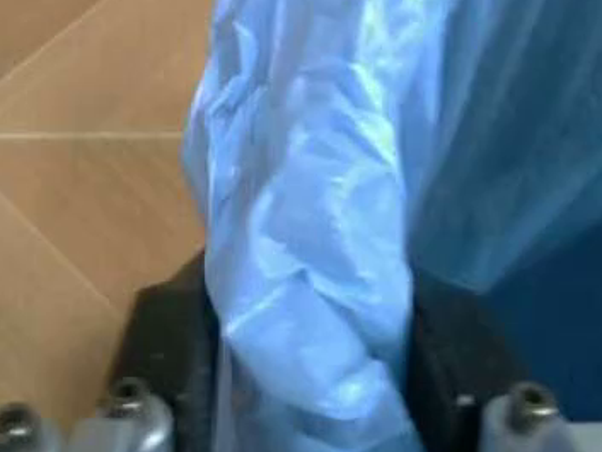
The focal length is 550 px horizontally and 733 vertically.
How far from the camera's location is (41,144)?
38.9 cm

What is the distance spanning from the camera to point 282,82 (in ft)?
0.411

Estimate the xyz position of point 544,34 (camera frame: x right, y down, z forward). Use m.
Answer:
(0.077, -0.045, 0.187)

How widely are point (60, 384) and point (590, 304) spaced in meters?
0.282

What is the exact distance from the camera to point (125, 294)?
1.168 feet

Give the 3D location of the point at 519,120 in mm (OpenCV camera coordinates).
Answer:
(72, -26, 194)

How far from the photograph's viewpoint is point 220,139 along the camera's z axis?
0.128 meters

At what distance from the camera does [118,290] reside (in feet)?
1.167

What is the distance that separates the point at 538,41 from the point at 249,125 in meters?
0.109

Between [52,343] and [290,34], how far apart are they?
264mm

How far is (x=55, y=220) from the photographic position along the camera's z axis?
14.41 inches

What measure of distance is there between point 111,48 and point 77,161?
0.303 ft

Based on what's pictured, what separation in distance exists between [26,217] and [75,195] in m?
0.035

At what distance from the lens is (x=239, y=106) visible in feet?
0.430

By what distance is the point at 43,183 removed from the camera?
37.6 centimetres

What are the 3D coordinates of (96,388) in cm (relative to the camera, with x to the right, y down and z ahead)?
(-12.5, 7.4, 32.3)

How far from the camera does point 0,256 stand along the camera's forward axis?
1.125ft
